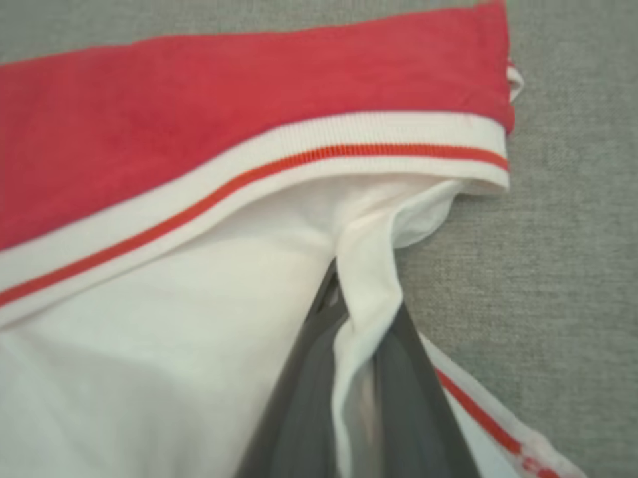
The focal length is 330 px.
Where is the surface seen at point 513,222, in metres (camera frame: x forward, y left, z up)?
(0.092, -0.057, 0.005)

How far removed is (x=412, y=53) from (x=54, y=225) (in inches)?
5.21

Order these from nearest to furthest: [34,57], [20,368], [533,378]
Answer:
[533,378], [20,368], [34,57]

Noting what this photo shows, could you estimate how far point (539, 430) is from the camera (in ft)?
0.258

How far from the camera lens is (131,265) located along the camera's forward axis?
0.107 m

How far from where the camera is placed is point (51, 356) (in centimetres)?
10.3

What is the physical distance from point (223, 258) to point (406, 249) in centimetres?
5.5

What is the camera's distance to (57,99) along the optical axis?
130mm

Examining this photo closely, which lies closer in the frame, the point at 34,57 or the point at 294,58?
the point at 294,58

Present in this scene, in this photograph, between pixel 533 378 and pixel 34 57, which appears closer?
pixel 533 378

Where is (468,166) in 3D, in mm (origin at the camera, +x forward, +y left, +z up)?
(87, -41, 20)

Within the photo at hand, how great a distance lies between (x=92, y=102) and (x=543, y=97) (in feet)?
0.527

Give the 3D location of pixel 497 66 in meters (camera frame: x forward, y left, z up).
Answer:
(0.102, -0.059, 0.057)

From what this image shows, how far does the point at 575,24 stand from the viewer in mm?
107

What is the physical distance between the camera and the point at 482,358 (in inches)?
3.34

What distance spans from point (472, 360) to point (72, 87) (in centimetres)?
17.1

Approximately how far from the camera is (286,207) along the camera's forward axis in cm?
10.0

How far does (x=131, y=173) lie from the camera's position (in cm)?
11.4

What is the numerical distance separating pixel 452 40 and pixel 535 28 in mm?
34

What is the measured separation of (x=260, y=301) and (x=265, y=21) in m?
0.108

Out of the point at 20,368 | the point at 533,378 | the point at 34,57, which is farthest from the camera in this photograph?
the point at 34,57

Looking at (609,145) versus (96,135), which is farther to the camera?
(96,135)

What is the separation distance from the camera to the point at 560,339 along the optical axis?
8.3 cm
